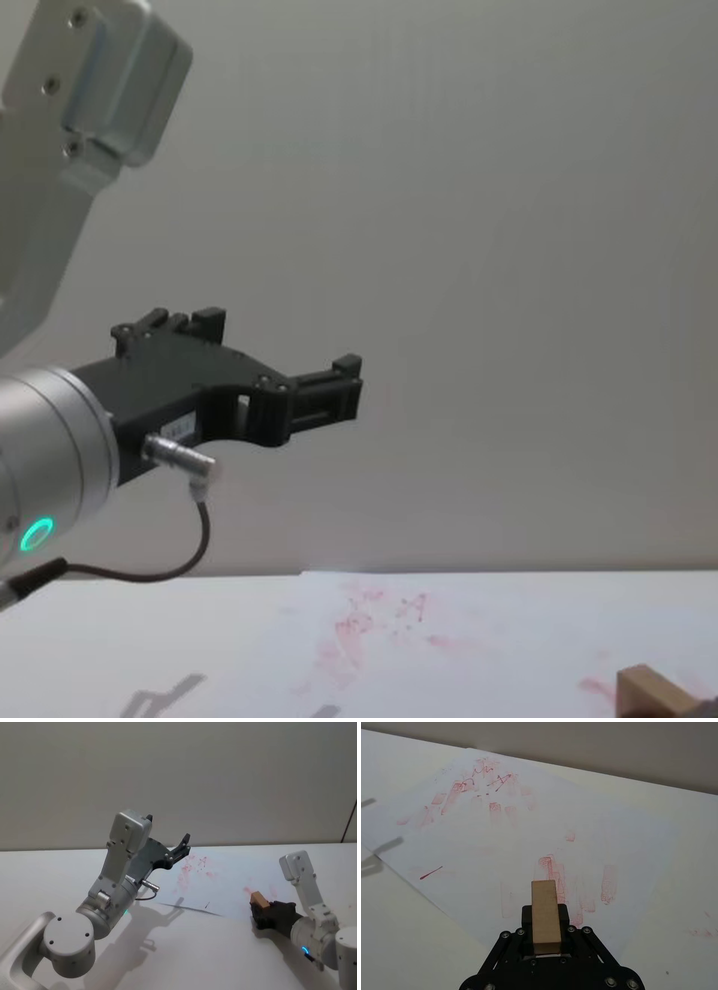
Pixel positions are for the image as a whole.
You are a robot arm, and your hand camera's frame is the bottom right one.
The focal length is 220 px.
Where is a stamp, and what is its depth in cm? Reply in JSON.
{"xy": [544, 912], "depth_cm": 15.0}
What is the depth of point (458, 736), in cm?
30.8
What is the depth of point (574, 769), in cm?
27.6
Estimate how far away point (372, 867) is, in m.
0.20
